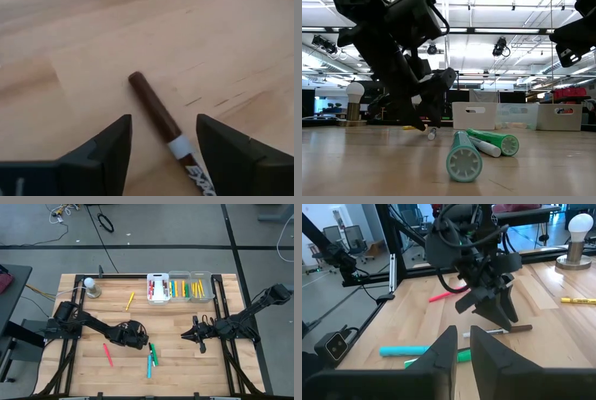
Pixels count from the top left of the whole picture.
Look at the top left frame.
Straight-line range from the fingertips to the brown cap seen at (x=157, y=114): 13 mm.
